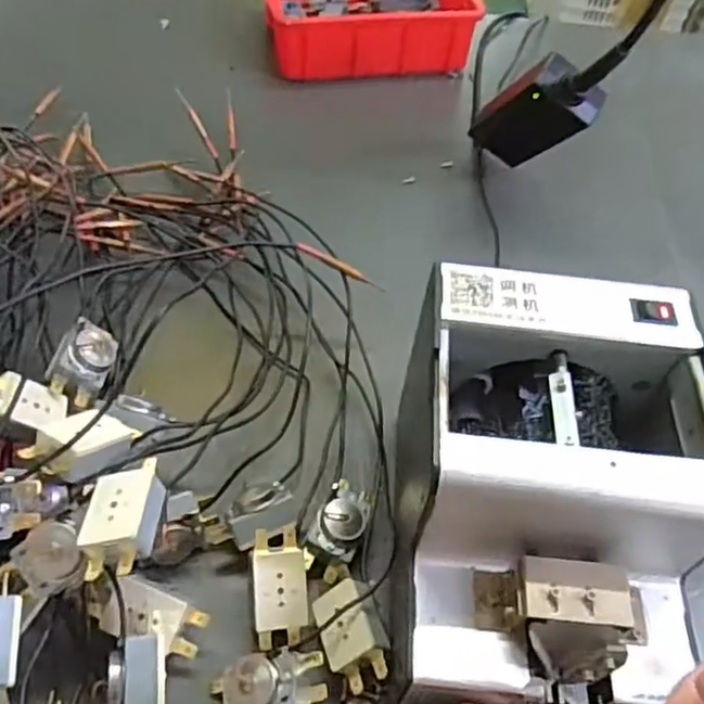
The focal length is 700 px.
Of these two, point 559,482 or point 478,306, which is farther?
point 478,306

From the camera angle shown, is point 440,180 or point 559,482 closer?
point 559,482

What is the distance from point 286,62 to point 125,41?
0.620 ft

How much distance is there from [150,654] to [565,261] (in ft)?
1.453

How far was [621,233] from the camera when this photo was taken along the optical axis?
0.607 meters

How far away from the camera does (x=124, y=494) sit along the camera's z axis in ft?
1.039

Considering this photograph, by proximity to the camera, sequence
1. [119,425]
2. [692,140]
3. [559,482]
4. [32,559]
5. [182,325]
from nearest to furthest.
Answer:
1. [559,482]
2. [32,559]
3. [119,425]
4. [182,325]
5. [692,140]

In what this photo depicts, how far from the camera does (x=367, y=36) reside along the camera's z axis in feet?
2.139

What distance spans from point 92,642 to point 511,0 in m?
2.239

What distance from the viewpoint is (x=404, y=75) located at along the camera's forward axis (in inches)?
27.09

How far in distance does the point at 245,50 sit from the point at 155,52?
0.095 meters

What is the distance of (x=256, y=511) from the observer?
0.383 metres

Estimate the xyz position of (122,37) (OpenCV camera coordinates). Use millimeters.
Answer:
(-237, -324, 722)

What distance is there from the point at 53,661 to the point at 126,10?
630 millimetres

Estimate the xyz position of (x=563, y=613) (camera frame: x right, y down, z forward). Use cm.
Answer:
(8.6, 10.6, 28.7)

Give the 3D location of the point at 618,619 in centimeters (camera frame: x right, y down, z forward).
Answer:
(10.8, 10.9, 28.6)

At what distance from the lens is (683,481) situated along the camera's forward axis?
282 mm

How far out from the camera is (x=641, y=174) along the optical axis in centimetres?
63.6

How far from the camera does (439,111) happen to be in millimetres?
697

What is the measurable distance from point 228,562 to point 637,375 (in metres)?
0.242

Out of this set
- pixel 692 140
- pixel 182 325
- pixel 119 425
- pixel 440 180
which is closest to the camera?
pixel 119 425

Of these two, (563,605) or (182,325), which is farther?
(182,325)

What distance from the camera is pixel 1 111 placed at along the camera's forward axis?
0.707m
